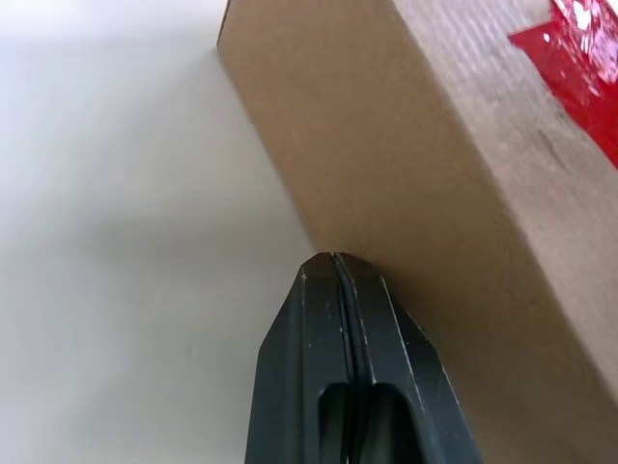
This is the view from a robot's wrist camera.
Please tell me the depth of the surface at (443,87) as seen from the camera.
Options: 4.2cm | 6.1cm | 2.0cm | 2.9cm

6.1cm

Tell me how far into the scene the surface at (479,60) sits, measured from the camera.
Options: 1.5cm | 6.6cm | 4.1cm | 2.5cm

6.6cm

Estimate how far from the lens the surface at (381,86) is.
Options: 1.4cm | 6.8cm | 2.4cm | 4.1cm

6.8cm

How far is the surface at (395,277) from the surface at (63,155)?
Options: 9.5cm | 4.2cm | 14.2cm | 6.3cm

9.5cm

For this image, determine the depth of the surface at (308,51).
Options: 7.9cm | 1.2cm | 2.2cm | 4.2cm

7.9cm

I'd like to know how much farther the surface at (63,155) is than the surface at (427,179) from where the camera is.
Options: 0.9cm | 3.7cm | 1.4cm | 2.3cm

3.7cm

